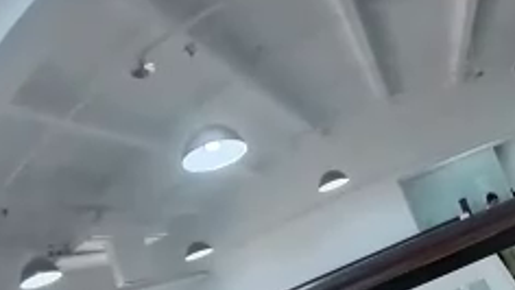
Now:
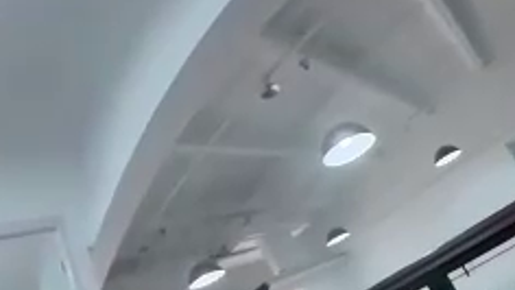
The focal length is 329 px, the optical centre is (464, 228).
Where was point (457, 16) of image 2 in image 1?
[370, 38]
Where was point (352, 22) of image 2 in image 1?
[256, 17]
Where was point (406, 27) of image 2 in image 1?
[315, 37]
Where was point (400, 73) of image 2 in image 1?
[298, 84]
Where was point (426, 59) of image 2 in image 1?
[329, 76]
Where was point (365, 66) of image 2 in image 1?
[261, 68]
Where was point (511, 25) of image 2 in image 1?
[424, 61]
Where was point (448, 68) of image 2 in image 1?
[351, 91]
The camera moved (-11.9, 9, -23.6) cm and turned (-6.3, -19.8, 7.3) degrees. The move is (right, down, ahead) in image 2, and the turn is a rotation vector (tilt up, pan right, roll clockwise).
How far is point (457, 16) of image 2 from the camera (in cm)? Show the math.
Match in image 1: (370, 38)
Lens distortion: too large to triangulate
Depth ≈ 425.3 cm
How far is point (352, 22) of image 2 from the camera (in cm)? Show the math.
Match in image 1: (256, 17)
Lens distortion: too large to triangulate
Depth ≈ 337.2 cm
